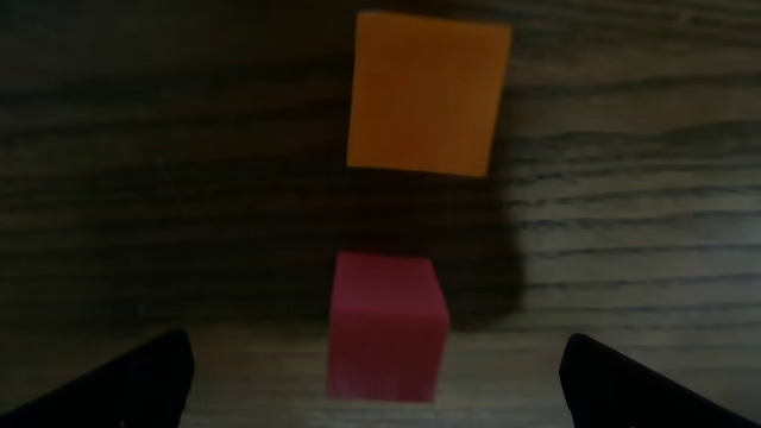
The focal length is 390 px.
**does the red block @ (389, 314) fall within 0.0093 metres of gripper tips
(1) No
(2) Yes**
(1)

